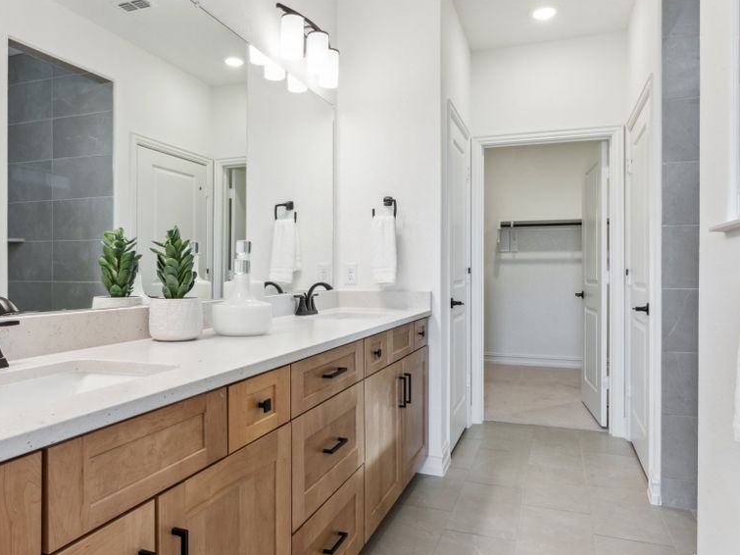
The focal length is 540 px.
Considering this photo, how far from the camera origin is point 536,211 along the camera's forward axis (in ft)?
19.8

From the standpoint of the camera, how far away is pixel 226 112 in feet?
6.72

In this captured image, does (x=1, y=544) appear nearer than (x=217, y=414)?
Yes

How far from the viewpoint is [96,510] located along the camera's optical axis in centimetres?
77

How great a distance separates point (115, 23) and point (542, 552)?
7.70 feet

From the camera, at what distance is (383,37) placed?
116 inches

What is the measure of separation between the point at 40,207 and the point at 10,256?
0.14m

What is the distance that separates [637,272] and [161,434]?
9.48 ft

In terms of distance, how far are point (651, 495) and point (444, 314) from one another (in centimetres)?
127

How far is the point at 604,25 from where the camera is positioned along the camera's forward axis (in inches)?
139

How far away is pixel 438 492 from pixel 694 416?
119 cm

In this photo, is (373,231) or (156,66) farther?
(373,231)

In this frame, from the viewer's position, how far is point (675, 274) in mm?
2491

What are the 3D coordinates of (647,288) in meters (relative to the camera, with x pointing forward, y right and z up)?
(2.76, 1.37, -0.06)

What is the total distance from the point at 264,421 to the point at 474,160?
3.02 meters

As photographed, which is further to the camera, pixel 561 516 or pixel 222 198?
pixel 561 516

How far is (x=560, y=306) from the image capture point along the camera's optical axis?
596cm

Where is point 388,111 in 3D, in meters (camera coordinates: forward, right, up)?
(2.95, 0.10, 0.90)

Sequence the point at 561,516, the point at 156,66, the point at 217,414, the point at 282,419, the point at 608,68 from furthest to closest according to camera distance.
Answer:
the point at 608,68, the point at 561,516, the point at 156,66, the point at 282,419, the point at 217,414

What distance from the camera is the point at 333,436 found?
1635 millimetres

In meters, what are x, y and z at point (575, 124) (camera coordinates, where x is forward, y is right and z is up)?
(3.66, 1.35, 1.01)

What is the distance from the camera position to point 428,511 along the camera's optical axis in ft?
7.98

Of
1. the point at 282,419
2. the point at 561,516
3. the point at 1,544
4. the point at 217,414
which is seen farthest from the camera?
the point at 561,516
